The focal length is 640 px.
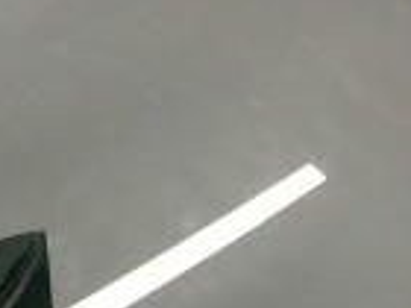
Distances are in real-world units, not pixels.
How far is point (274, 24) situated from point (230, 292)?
93 millimetres

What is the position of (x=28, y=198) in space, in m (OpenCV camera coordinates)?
(-0.042, 0.011, 0.153)

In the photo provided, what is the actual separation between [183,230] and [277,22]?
0.082 m

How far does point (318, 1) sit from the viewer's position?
0.214 meters

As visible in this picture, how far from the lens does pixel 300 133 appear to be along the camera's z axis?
0.590ft

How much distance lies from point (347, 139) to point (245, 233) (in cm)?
4.6

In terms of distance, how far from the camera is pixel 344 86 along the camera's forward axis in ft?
0.634

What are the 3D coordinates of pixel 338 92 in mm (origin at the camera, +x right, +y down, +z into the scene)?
(40, -18, 191)

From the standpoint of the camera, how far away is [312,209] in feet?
0.542

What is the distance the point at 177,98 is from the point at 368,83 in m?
0.060

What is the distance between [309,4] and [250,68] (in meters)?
0.038

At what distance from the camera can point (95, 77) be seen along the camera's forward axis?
17.8 cm

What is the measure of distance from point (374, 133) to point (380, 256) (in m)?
0.040

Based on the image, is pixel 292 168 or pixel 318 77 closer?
pixel 292 168

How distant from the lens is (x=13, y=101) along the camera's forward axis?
16.9cm

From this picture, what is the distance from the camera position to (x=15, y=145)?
161mm

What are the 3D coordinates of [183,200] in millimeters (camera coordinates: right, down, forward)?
(-5, 12, 160)

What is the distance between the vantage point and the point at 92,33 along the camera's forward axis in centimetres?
18.7

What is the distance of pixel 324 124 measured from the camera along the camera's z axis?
18.3 cm
